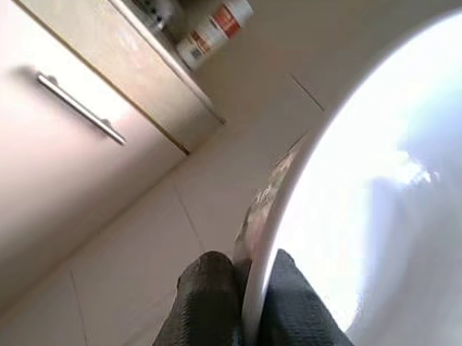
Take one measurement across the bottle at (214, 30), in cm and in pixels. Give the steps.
Real span: about 5.0 cm
Endpoints: (205, 19), (225, 42)
Span in pixels = sqrt((225 - 205)^2 + (42 - 19)^2) = 30 px
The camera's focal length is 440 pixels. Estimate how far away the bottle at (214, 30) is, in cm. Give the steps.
Distance from the camera = focal length * real span / span in pixels = 440 * 5.0 / 30 = 73.3 cm
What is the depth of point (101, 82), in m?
0.57
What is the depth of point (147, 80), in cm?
59.8
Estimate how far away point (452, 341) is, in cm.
14.3
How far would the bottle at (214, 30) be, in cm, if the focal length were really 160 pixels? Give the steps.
Distance from the camera = focal length * real span / span in pixels = 160 * 5.0 / 30 = 26.7 cm
